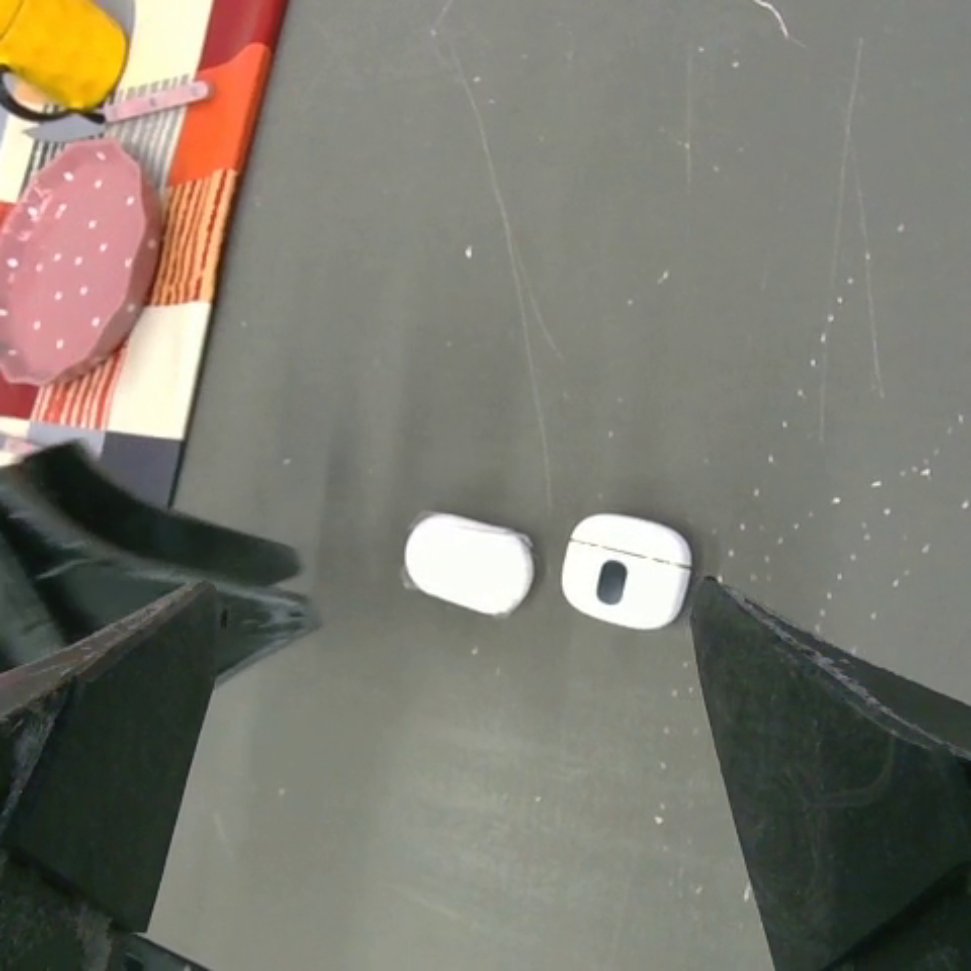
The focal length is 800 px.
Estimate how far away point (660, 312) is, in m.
0.367
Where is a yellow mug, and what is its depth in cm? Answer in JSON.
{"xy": [43, 47], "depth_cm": 58.6}
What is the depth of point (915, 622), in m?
0.292
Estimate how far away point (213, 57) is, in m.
0.574
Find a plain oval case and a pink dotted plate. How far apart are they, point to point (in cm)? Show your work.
Plain oval case: at (468, 563), depth ≈ 36.8 cm
Pink dotted plate: at (73, 261), depth ≈ 60.6 cm
Offset in the image plane ≈ 37.2 cm
Depth offset = 60.6 - 36.8 = 23.8 cm
Total distance = √(offset in the image plane² + depth offset²) = √(37.2² + 23.8²) = 44.2 cm
